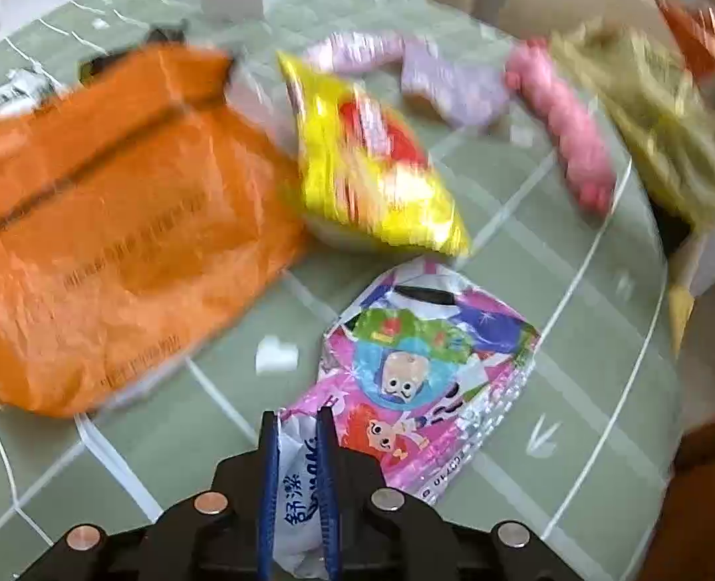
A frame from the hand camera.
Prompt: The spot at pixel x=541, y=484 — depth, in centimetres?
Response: 13.0 cm

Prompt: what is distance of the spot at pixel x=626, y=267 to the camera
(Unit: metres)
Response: 0.189 m

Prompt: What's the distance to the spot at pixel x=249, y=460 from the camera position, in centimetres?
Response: 8.8 cm

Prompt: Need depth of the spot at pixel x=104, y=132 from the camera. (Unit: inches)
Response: 4.9 in

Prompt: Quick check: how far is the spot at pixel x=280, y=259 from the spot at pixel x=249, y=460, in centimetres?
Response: 8.5 cm

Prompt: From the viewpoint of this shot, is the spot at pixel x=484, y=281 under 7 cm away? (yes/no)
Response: no

